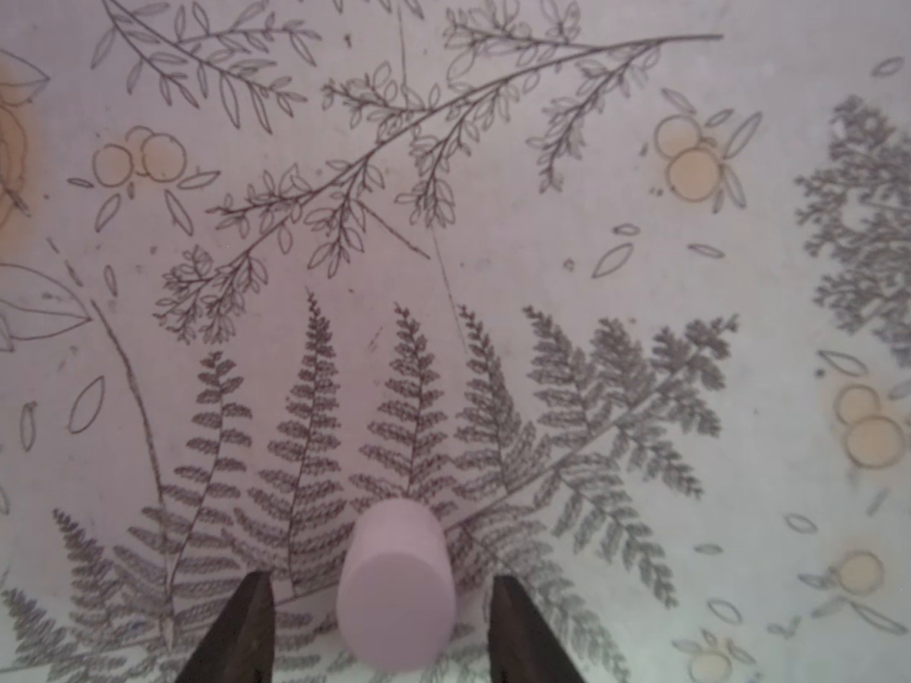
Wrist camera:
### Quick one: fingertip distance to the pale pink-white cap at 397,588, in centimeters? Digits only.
1.5

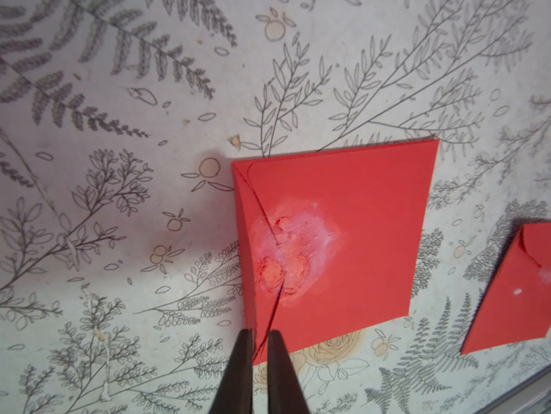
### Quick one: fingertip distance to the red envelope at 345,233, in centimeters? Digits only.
6.3

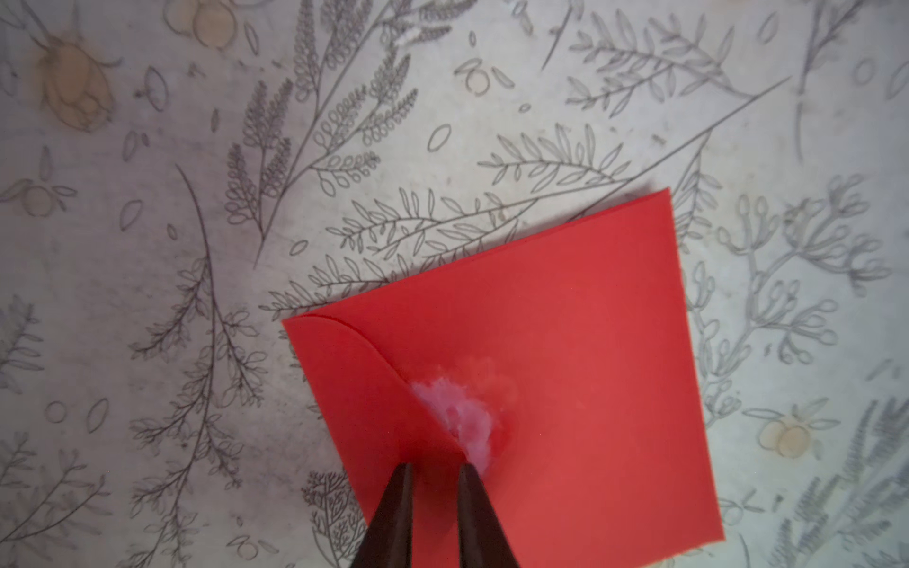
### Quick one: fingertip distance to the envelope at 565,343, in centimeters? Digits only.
5.1

